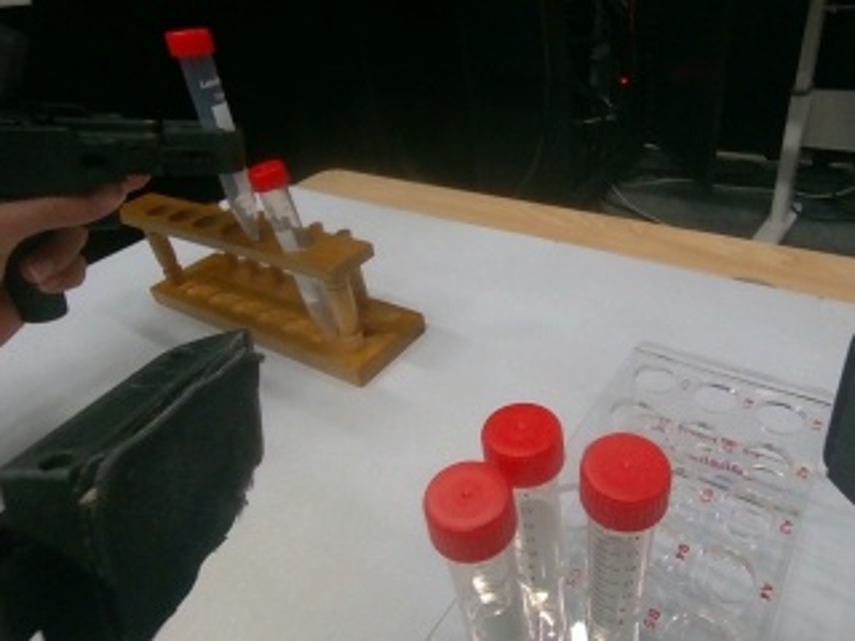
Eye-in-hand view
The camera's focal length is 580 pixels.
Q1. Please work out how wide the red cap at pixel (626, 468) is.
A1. Maybe 20 millimetres.

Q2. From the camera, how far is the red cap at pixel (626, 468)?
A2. It's about 133 millimetres away.

